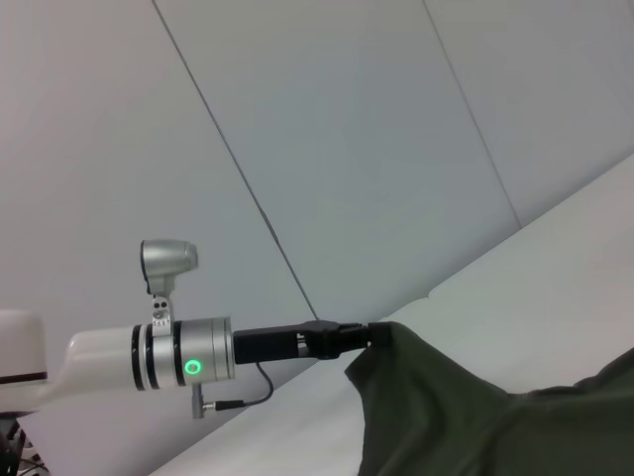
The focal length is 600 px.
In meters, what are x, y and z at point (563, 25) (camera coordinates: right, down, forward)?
(0.403, -0.361, 1.016)

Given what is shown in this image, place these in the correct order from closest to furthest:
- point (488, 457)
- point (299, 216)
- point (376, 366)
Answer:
point (488, 457)
point (376, 366)
point (299, 216)

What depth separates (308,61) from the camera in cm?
88.4

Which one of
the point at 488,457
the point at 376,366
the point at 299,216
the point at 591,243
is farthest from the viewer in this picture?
the point at 299,216

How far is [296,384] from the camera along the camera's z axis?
841 mm

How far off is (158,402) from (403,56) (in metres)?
0.63

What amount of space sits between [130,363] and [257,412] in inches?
14.58

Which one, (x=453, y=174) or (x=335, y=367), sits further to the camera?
(x=453, y=174)

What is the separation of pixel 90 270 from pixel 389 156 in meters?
0.47

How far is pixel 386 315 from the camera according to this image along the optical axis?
949mm

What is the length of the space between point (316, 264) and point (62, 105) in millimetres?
407

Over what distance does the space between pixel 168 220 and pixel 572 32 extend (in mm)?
736

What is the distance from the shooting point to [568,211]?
3.095 feet

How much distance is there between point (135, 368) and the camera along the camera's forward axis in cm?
48.4

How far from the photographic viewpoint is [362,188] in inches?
36.51

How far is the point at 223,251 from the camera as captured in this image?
2.821ft

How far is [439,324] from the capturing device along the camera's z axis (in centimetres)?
77.1

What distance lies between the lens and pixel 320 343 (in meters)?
0.55

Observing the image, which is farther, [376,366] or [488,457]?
[376,366]

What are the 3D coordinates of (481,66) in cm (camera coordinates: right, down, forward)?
(25.9, -28.2, 98.0)

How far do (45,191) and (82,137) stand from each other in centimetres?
8.5

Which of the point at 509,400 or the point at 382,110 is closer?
the point at 509,400

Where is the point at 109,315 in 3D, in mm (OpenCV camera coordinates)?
(-286, 101, 812)
